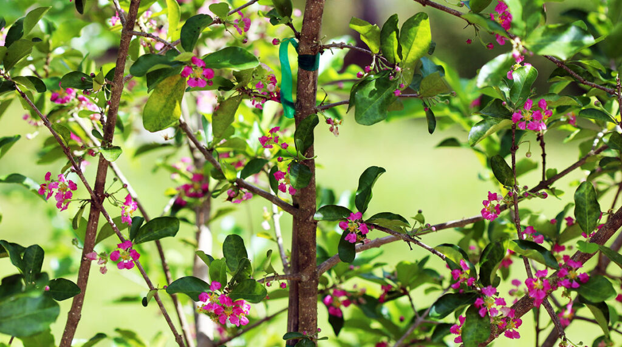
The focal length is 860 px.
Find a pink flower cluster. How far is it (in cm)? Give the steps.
Pixel: (223, 307)
Edges: (199, 294), (248, 320)
Size in the image = √((248 − 199)² + (320 − 294)²) = 55 px
True size ≈ 4.5 cm
Distance from the camera = focal length × true size ÷ size in the image = 860 × 4.5 ÷ 55 = 70.4 cm
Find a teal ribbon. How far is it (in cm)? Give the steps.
Pixel: (287, 73)
Edges: (285, 116), (297, 42)
Size in the image = √((297 − 285)² + (116 − 42)²) = 75 px
True size ≈ 6.6 cm
Distance from the camera = focal length × true size ÷ size in the image = 860 × 6.6 ÷ 75 = 75.7 cm
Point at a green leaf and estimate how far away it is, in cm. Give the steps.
Pixel: (559, 40)
Edges: (524, 42), (593, 37)
Size in the image = √((593 − 524)² + (42 − 37)²) = 69 px
True size ≈ 5.1 cm
Distance from the camera = focal length × true size ÷ size in the image = 860 × 5.1 ÷ 69 = 63.6 cm
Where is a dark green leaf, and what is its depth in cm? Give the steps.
Pixel: (164, 104)
Edges: (150, 131), (180, 75)
Size in the image = √((180 − 150)² + (131 − 75)²) = 64 px
True size ≈ 5.0 cm
Distance from the camera = focal length × true size ÷ size in the image = 860 × 5.0 ÷ 64 = 67.2 cm
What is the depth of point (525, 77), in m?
0.71
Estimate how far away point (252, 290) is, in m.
0.70
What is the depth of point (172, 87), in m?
0.68
